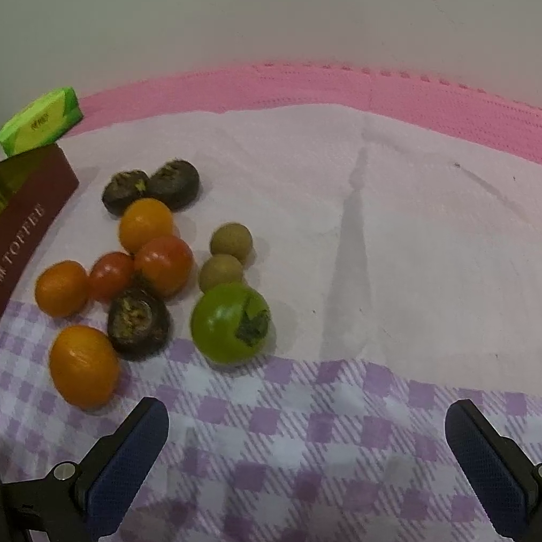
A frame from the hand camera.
If you kept only the pixel columns with index below width / 2, would the dark brown round fruit seen at 138,317 still be visible? yes
If the image were flipped vertically, which would be further left, the green tomato seen at 230,320 or the dark brown round fruit seen at 138,317? the dark brown round fruit
